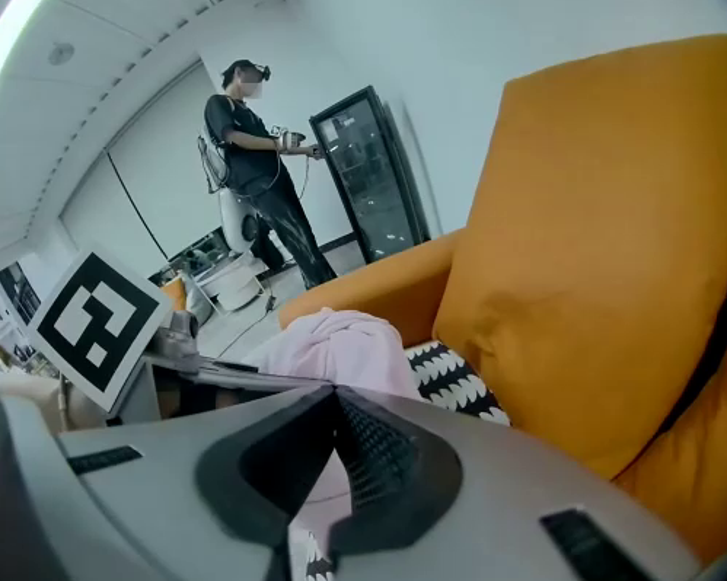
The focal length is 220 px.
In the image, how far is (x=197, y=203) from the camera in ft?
6.524

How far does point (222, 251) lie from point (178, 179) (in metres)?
1.038

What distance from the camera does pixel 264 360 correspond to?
0.179 m

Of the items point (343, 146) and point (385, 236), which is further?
point (385, 236)

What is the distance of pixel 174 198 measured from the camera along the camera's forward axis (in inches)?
74.39

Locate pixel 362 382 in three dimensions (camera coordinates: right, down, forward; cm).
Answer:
(0.0, 7.0, 16.2)

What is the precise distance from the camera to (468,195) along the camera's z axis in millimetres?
785

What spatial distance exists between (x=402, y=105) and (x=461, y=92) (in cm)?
49.6

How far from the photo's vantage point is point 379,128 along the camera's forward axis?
2.937 ft

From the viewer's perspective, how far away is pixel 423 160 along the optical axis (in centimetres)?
100.9

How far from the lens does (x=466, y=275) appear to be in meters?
0.300

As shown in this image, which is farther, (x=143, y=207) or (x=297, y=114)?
(x=143, y=207)

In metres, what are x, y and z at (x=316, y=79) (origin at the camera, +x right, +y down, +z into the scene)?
(-0.365, -1.826, 1.409)

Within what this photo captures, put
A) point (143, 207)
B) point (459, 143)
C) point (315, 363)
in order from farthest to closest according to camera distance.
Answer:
point (143, 207)
point (459, 143)
point (315, 363)

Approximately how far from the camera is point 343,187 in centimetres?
117.3

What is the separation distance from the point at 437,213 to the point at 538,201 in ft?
3.386

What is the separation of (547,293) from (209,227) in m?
2.910
